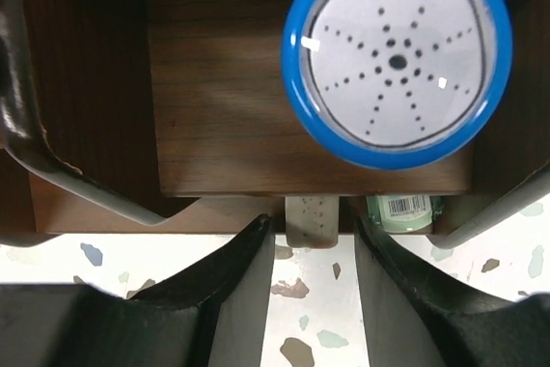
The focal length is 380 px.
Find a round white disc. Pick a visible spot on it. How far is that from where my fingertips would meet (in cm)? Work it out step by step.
Where the fingertips would meet: at (312, 223), depth ≈ 14.9 cm
Round white disc: at (396, 51), depth ≈ 6.0 cm
Ahead = object depth - fingertip depth = 6.0 - 14.9 = -8.9 cm
Right of the fingertips ≈ 1.4 cm
Down from the fingertips ≈ -3.8 cm
Straight-line distance = √(ahead² + right² + down²) = √((-8.9)² + 1.4² + (-3.8)²) = 9.8 cm
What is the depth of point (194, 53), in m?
0.11
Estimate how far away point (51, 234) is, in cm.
16.3
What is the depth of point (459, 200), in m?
0.12
